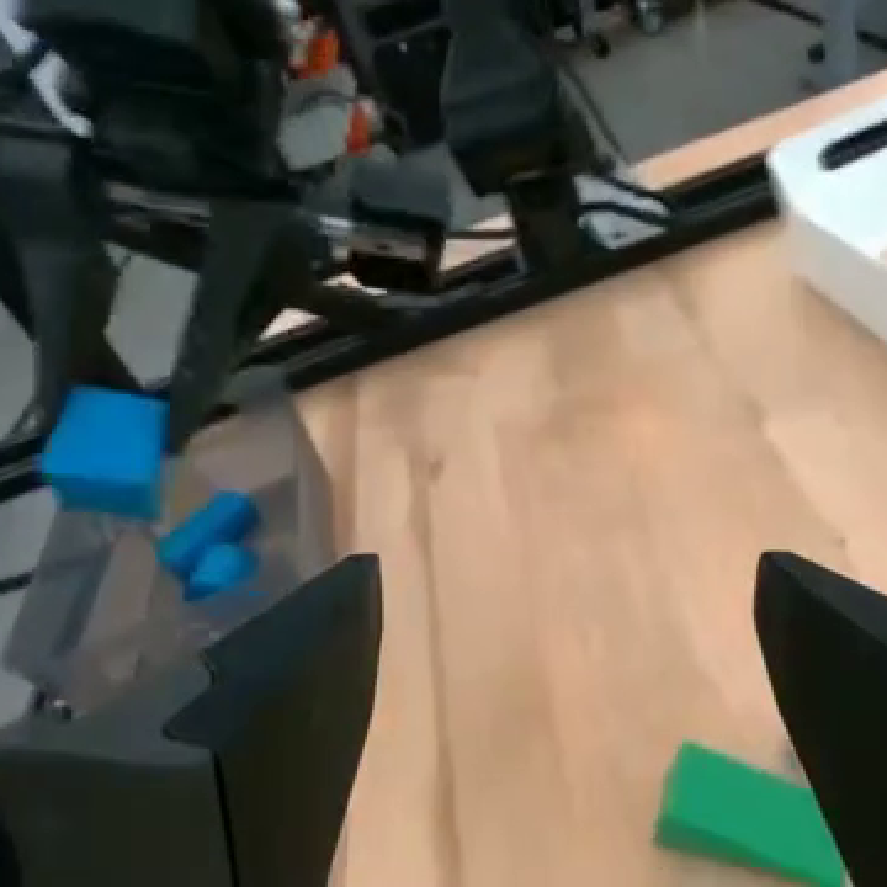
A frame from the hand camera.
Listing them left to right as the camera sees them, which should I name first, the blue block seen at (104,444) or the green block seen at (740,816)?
The blue block
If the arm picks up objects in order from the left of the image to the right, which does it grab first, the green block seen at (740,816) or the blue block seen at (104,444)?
The blue block
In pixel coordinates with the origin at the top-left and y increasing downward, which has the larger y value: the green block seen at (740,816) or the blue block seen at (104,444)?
The green block
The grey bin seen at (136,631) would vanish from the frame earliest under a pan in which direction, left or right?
Right
